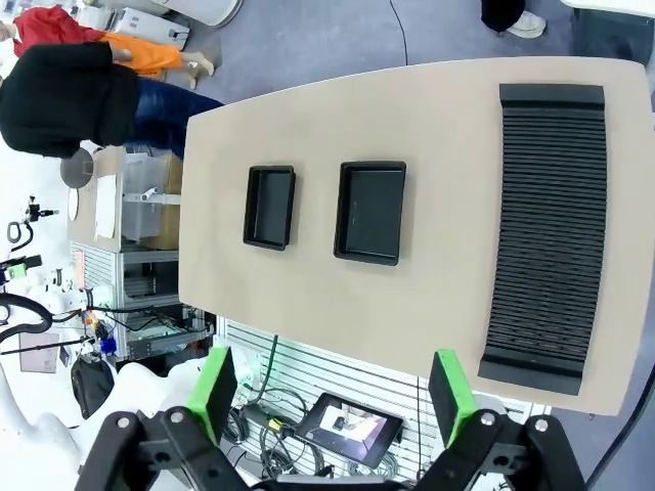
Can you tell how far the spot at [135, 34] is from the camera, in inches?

Close to 90.6 inches.

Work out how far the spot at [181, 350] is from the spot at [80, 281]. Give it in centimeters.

Straight line: 97.7 centimeters.

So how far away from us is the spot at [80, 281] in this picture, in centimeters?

Roughly 215.2 centimeters from the viewpoint.

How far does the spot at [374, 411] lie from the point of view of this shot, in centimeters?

86.7 centimeters.

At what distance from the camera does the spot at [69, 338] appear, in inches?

That's 88.7 inches.

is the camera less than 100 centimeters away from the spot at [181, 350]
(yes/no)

No

